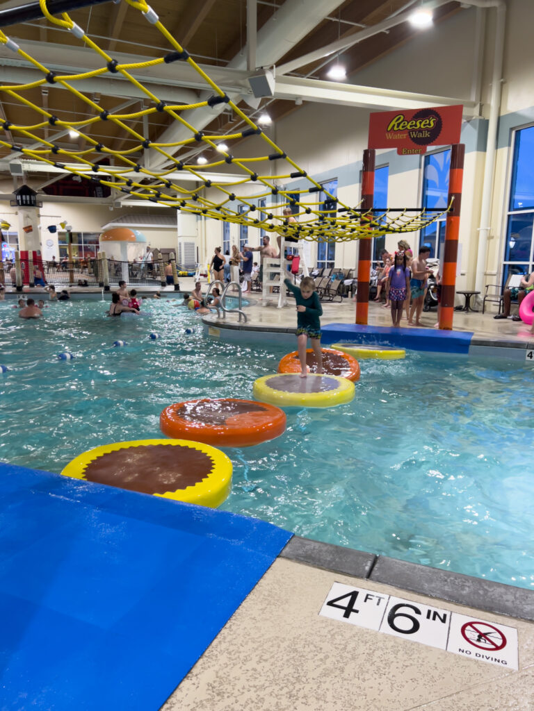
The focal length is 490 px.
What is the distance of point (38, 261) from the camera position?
18.8m

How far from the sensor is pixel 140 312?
12.0 metres

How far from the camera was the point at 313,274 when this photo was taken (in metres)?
16.1

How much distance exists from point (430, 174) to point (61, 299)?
11.4 meters

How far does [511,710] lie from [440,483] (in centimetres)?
223

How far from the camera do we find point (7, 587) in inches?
64.0

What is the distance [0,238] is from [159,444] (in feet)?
49.1

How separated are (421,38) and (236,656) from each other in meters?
13.6

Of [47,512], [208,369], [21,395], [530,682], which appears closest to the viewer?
[530,682]

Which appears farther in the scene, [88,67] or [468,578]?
[88,67]

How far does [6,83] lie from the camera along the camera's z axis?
10781mm

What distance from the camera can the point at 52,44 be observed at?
837 centimetres

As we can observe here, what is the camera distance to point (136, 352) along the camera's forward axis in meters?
7.69

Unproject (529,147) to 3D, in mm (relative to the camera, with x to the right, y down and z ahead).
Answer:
(5342, -4238, 9969)

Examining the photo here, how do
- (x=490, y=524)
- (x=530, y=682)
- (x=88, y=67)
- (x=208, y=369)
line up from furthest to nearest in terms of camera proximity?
(x=88, y=67)
(x=208, y=369)
(x=490, y=524)
(x=530, y=682)

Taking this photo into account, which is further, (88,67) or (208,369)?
(88,67)

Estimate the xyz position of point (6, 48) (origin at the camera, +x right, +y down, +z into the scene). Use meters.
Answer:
(-4.30, -5.07, 8.09)

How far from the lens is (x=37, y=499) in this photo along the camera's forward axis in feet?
7.24

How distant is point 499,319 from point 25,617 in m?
10.0

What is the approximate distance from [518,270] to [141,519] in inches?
409

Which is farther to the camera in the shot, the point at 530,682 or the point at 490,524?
the point at 490,524

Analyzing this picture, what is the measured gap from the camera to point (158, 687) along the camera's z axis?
49.0 inches

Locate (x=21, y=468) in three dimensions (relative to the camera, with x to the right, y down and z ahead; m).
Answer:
(-1.31, 0.60, 2.62)
